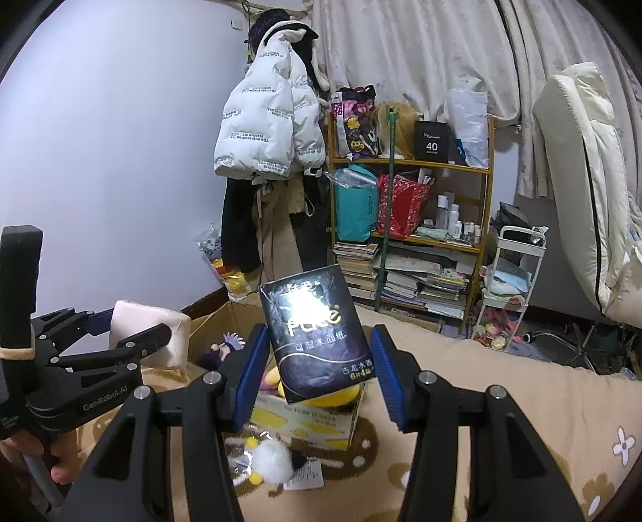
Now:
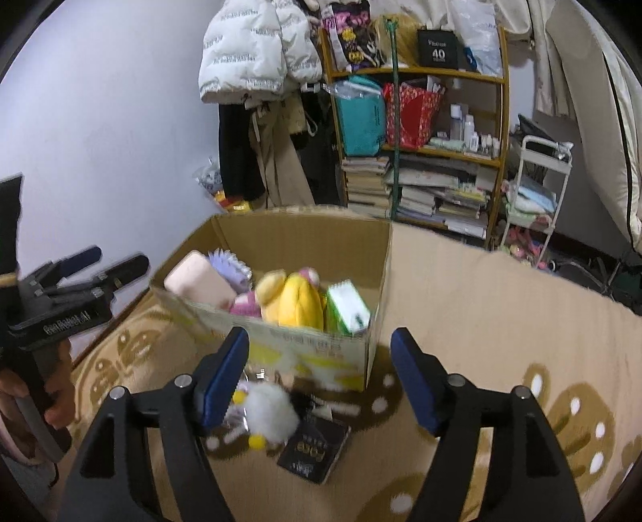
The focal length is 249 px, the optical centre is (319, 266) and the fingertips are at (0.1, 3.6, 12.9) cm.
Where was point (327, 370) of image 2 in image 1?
[320, 434]
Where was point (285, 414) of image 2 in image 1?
[285, 462]
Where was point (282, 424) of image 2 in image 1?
[282, 469]
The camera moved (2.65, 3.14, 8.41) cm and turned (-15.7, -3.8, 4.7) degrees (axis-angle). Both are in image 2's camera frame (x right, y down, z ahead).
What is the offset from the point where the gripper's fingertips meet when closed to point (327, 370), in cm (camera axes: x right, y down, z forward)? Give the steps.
Match in image 1: (320, 434)
Lens distortion: too large to triangulate
Depth by eye ≈ 21.0 cm
Right of the camera ≈ 0.7 cm
Down from the camera ≈ 9.3 cm
From the fingertips = (right, down, depth) − fingertips = (0.7, 9.3, 21.0) − (0.1, 3.6, 12.9) = (0.6, 5.7, 8.1) cm
Between the fingers? no
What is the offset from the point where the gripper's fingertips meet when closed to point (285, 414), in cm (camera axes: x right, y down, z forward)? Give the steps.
Match in image 1: (285, 462)
Lens distortion: too large to triangulate
Depth by eye ≈ 19.0 cm
Right of the camera ≈ -3.0 cm
Down from the camera ≈ 13.0 cm
From the fingertips = (right, down, depth) − fingertips = (-3.0, 13.0, 19.0) − (0.1, 3.6, 12.9) = (-3.1, 9.4, 6.1) cm
Between the fingers? no
